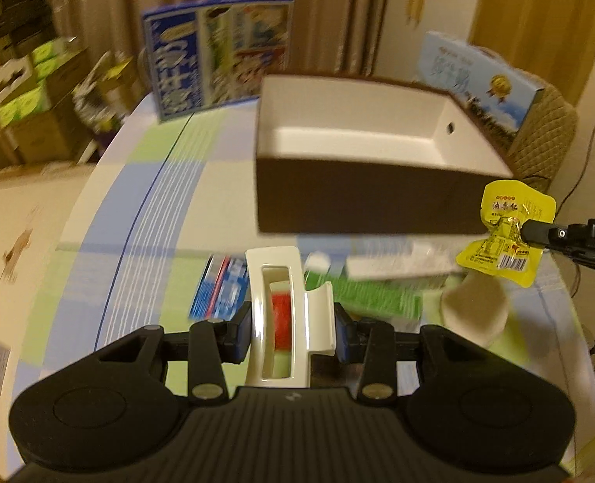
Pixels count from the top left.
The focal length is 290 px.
<question>Along the camera's viewing axis, how much farther is the surface at 453,74 than the surface at 424,309, in m? Return JSON.</question>
<answer>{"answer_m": 0.171}</answer>
<question>Depth to the open box at 362,201, please. I need it in m. Return JSON.</question>
<answer>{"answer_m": 0.313}</answer>
<question>Find the distance between the counter at 105,209 and the camera. I need it in m. Return JSON.</question>
<answer>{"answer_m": 0.357}</answer>
